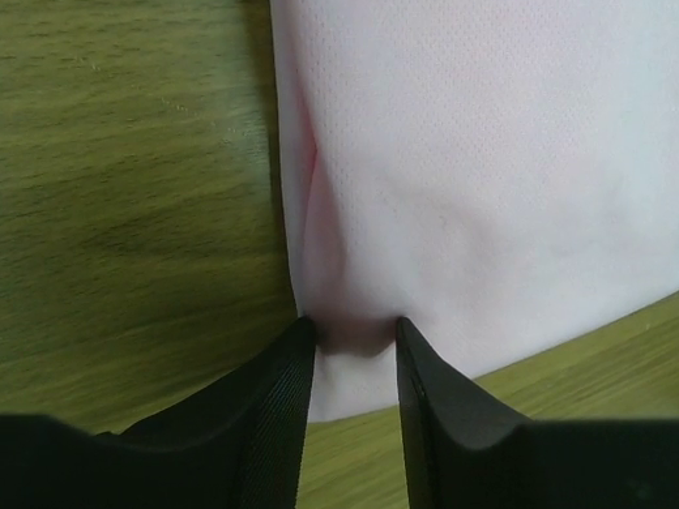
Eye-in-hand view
> Next, the distance between the spot at pixel column 294, row 490 and the spot at pixel column 364, row 403. Measure in centimeters. Say it as you would aloud.
Seven centimetres.
> Of the two, the spot at pixel column 78, row 115 and the spot at pixel column 364, row 403, which is closest to the camera?
The spot at pixel column 78, row 115.
> Tell me the distance between the spot at pixel column 423, row 294 and the spot at pixel column 78, row 115. Measure in centimeters. Say it as you would aloud.
Eleven centimetres.
> Please tell me the depth of the spot at pixel column 444, row 4 as seen from the camera. Measure in centimeters. Say it as you would aloud.
Thirteen centimetres.
> Depth check: which is nearer the camera, the spot at pixel column 423, row 294 or the spot at pixel column 294, row 490?
The spot at pixel column 294, row 490.
> Distance of the spot at pixel column 590, row 85 relative to the spot at pixel column 444, row 4 in centimeters? Say it as you would aloud.
Six centimetres.
> From where this photo was taken, how far away is the spot at pixel column 196, row 437 in centimeters? Say it as you would aloud.
Seven centimetres.
> What's the depth of the spot at pixel column 590, row 85 in this frame in centimeters? Say it as you would aloud.
Sixteen centimetres.
